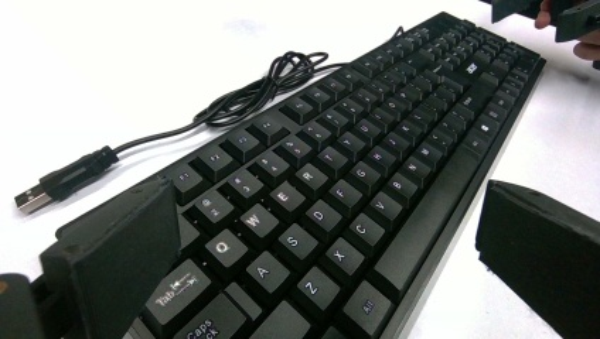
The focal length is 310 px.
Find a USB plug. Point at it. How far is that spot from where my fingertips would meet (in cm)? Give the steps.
Where the fingertips would meet: pixel (326, 189), depth ≈ 11.4 cm
USB plug: pixel (67, 180), depth ≈ 14.9 cm
Forward = object depth - fingertip depth = 14.9 - 11.4 = 3.5 cm
Right of the fingertips ≈ -12.3 cm
Down from the fingertips ≈ -0.2 cm
Straight-line distance = √(forward² + right² + down²) = √(3.5² + (-12.3)² + (-0.2)²) = 12.8 cm
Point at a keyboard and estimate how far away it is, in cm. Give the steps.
Pixel: (326, 194)
Opposite edges: (281, 102), (406, 322)
Span in pixels = √((406 - 281)² + (322 - 102)²) = 253 px
Real span ≈ 14.0 cm
Depth = focal length · real span / span in pixels = 310 · 14.0 / 253 = 17.2 cm
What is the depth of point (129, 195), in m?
0.074
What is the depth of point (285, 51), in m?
0.285
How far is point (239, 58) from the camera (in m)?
0.264
